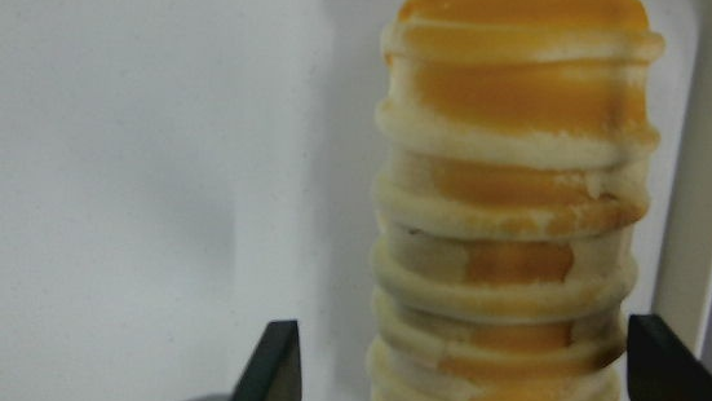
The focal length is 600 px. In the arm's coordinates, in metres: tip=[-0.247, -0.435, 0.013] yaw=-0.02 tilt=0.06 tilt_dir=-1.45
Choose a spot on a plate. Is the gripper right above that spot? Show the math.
Plate: at (194, 79)
Spot straight below the gripper: (460, 335)
Gap right in the picture ~ -0.070 m
Gap up in the picture ~ 0.069 m
Picture right, in the arm's axes = (cos(yaw), sin(yaw)) = (cos(-0.02), sin(-0.02)) = (1.000, -0.020)
Picture up, in the arm's axes = (-sin(yaw), cos(yaw)) = (0.020, 1.000)
Move = gap right * picture right + gap up * picture up = -0.070 * (1.000, -0.020) + 0.069 * (0.020, 1.000) = (-0.069, 0.070) m
Target = tip + move = (-0.247, -0.435) + (-0.069, 0.070) = (-0.316, -0.365) m
Distance to move = sqrt((-0.069)**2 + 0.070**2) = 0.098 m
Lined up (within 0.02 m)? 0.098 >= 0.02, so no
